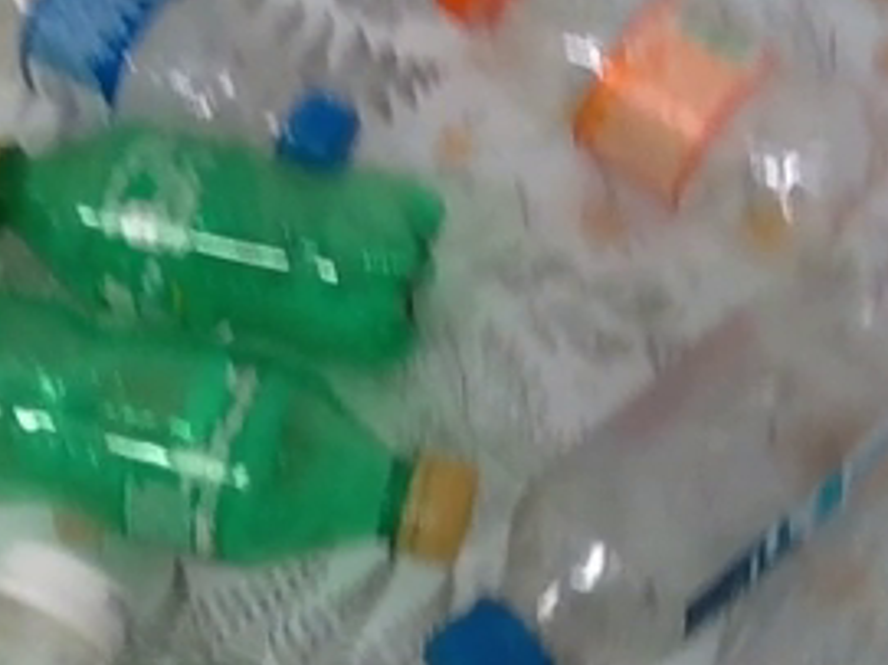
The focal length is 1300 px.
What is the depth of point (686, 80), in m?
0.39
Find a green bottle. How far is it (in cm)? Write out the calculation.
Position in the image: (214, 453)
Edges: (165, 544), (219, 348)
Apparent span = √((219 - 165)² + (544 - 348)²) = 203 px
Physical span ≈ 5.6 cm
Depth = focal length × physical span / apparent span = 1300 × 5.6 / 203 = 35.9 cm
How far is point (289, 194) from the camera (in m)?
0.39
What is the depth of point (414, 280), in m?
0.38
